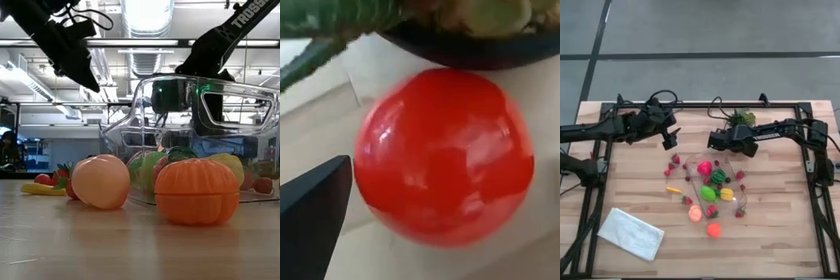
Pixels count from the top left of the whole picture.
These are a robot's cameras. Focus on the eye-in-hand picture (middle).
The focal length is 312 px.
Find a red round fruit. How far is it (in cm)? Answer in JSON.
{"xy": [444, 157], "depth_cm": 7.9}
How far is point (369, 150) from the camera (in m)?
0.084
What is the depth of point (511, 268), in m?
0.114
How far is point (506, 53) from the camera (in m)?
0.074
